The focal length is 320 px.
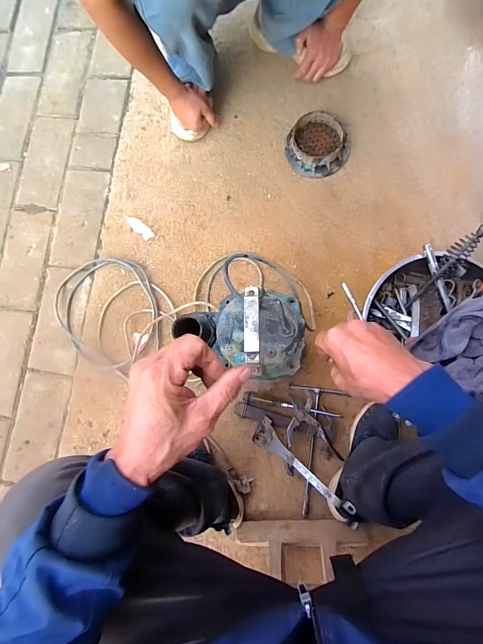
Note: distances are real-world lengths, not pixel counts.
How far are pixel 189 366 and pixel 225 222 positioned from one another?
748mm

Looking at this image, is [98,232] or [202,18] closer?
[202,18]

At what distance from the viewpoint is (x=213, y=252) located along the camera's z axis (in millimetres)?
939

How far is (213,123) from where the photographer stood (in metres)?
0.950

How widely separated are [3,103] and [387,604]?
5.519ft

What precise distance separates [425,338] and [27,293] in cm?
114.1

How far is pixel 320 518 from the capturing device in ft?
2.595

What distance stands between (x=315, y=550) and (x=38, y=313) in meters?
1.058

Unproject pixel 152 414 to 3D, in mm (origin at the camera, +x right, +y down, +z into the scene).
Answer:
(-74, 77, 264)

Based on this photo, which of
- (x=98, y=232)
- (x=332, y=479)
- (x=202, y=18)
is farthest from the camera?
(x=98, y=232)

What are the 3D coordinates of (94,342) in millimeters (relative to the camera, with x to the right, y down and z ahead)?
(-444, 62, 970)

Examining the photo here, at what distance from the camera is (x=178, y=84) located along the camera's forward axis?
84.2 centimetres

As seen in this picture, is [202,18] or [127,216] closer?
[202,18]

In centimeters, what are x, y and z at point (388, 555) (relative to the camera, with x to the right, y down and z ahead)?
(20.2, 32.2, 42.9)

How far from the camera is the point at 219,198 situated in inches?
37.77

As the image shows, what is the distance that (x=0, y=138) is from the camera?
1.125 metres

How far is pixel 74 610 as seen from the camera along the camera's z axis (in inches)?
10.02

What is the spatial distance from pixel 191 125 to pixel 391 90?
0.586m

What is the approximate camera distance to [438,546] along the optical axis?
1.232ft

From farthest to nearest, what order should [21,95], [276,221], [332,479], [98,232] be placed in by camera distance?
1. [21,95]
2. [98,232]
3. [276,221]
4. [332,479]

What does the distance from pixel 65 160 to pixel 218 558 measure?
3.940ft

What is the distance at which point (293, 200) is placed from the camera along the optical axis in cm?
92.6
